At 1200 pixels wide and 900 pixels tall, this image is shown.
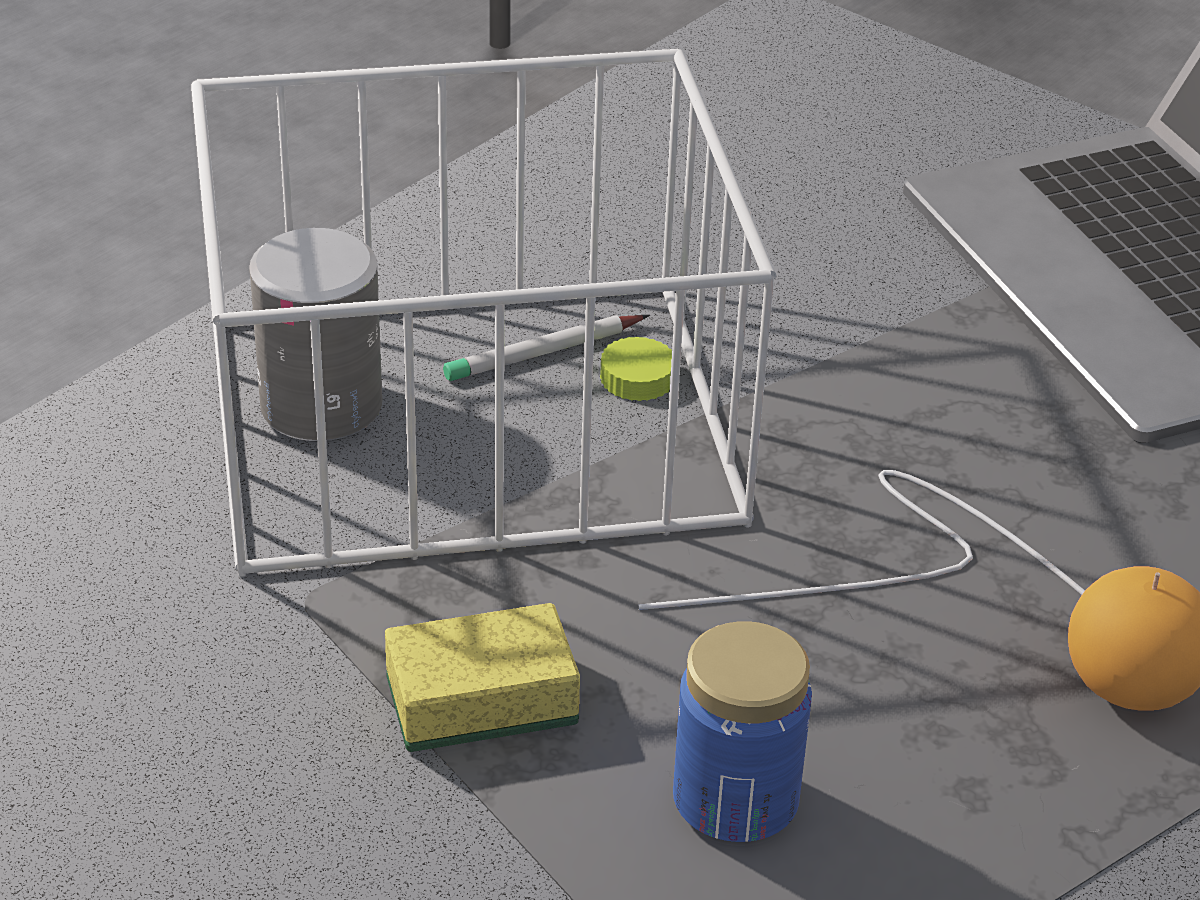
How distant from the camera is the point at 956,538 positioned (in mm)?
1357

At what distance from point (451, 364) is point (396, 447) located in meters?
0.074

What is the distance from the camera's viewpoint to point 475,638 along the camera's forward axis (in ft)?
4.044

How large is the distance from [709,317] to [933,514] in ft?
0.756

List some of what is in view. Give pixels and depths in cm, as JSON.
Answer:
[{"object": "jar", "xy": [742, 731], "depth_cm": 112.2}]

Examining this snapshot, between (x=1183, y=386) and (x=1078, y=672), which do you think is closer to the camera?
(x=1078, y=672)

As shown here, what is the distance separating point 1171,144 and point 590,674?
2.225ft

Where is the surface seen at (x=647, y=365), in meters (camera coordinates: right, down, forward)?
(0.029, -0.052, 1.457)

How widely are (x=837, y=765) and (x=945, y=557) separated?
0.181m

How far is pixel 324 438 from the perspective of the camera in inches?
49.89

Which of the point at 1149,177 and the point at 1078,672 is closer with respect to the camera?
the point at 1078,672

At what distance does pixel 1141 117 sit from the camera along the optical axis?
302.5cm

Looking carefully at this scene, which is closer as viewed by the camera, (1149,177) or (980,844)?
(980,844)

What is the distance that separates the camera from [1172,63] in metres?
3.137

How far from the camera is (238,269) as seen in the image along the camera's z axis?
2701 mm

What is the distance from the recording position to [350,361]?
1.379 meters

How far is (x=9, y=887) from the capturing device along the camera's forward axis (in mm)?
1141

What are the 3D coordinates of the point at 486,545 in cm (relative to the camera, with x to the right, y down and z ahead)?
(-6.4, 5.4, 133.4)
